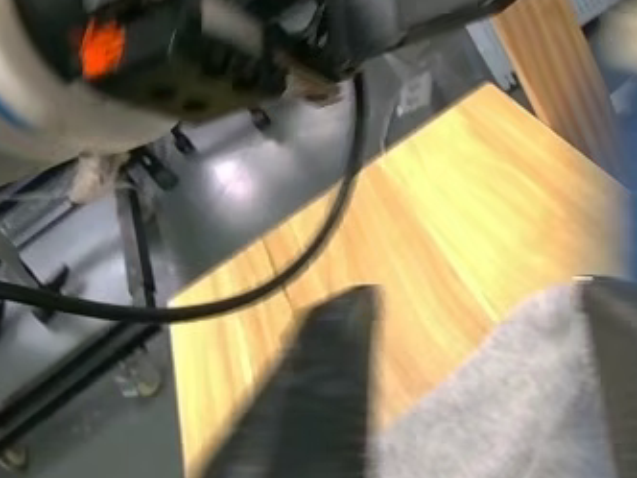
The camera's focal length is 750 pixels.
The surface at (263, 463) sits 0.071m from the camera.
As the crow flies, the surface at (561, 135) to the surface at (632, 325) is 0.423m.
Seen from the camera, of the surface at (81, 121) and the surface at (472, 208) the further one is the surface at (472, 208).
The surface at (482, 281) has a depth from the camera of 0.419m.
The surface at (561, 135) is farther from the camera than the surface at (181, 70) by 0.311m.
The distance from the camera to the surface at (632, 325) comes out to 0.080m.
